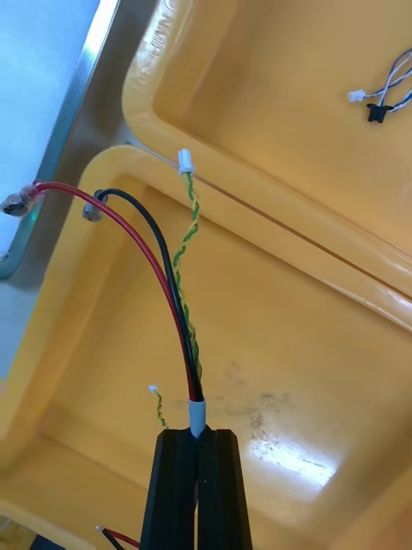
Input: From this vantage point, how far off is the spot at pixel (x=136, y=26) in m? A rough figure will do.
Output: about 0.22 m
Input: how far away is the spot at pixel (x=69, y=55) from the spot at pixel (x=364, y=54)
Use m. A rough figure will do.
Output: about 0.19 m
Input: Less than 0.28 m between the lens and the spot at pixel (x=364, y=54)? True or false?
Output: true
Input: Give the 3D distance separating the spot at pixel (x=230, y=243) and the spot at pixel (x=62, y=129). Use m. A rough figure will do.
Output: about 0.13 m
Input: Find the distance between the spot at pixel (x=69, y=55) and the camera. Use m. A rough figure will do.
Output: about 0.22 m
